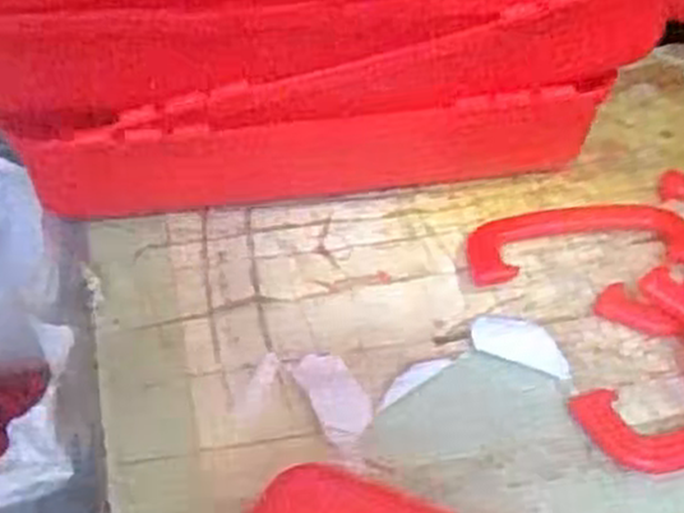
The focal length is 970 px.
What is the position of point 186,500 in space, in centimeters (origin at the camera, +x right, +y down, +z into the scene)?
(-7.1, 11.2, 44.3)

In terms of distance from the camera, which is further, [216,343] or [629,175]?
[629,175]

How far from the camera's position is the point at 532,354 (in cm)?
50.4

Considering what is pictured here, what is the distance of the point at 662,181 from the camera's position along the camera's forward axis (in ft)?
1.967

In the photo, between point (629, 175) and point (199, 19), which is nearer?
point (199, 19)

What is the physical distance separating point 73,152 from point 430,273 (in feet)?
0.676

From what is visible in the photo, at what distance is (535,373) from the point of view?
1.628 feet

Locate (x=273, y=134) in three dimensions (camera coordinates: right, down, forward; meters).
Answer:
(-0.037, -0.066, 0.521)

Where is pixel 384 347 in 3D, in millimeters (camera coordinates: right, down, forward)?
(22, 48, 507)

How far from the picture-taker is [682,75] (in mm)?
685

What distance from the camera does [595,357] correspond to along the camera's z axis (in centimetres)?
50.3

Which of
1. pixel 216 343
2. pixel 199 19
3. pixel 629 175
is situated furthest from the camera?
pixel 629 175

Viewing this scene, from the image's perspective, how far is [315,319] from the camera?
0.521m

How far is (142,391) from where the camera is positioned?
0.485 m

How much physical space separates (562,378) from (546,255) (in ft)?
0.296

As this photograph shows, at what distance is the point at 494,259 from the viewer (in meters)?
0.549

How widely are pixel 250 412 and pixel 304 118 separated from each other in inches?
6.20

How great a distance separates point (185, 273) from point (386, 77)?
0.157 meters

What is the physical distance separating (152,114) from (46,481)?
193mm

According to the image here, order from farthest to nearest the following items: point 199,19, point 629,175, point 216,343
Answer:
point 629,175
point 216,343
point 199,19

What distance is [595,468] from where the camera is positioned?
17.97 inches

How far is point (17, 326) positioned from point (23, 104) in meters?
0.392
